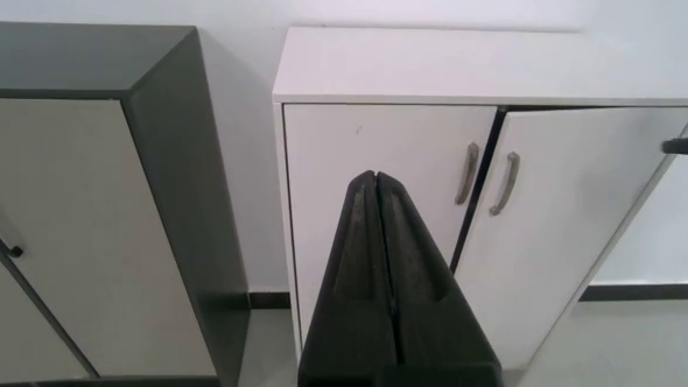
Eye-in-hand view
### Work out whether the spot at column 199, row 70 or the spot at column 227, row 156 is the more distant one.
the spot at column 227, row 156

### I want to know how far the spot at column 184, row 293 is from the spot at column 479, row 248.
467 millimeters

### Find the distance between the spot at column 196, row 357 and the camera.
747 millimeters

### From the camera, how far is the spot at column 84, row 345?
714 millimeters

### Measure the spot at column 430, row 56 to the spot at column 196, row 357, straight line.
684 millimeters

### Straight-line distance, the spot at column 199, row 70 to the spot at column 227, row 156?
193 millimeters

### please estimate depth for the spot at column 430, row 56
525 millimeters

